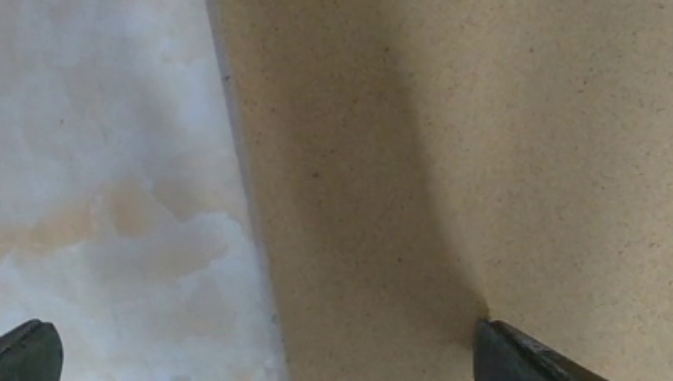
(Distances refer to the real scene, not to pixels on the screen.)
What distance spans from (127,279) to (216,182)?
0.105 ft

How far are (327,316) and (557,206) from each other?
0.052 metres

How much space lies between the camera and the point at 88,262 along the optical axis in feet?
0.509

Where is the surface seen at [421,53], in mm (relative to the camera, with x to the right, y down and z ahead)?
(15, -24, 133)

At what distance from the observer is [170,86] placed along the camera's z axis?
139mm

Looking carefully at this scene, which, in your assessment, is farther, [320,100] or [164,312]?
[164,312]

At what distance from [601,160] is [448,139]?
0.028 metres

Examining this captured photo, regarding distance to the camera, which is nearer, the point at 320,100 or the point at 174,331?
the point at 320,100

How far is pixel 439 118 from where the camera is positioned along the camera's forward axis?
137mm

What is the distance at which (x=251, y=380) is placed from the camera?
0.164 m

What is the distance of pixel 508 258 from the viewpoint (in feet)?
0.484

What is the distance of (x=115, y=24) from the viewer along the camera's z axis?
135mm

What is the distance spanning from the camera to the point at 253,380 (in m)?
0.164

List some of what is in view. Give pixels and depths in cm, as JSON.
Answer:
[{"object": "brown backing board", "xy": [633, 88], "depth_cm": 13.3}]

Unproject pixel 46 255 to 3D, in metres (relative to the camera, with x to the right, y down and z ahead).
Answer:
(-0.065, 0.014, 0.155)

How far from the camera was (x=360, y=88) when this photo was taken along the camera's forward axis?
0.136 metres

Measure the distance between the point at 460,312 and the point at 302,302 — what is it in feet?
0.108
